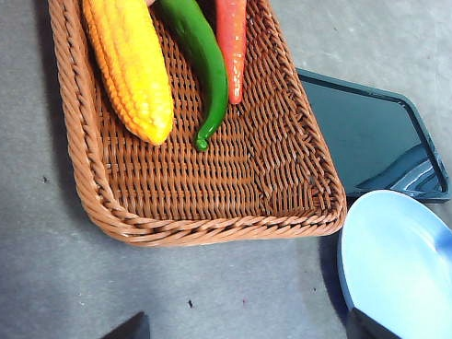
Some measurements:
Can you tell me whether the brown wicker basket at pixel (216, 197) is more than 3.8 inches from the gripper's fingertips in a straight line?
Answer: yes
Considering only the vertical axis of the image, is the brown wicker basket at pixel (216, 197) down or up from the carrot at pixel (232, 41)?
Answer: down
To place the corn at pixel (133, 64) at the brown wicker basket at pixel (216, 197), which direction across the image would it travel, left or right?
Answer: right
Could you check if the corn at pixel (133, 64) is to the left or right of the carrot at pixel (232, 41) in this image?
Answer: left
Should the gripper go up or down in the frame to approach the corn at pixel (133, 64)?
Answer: up
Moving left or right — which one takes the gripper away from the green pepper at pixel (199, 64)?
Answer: right
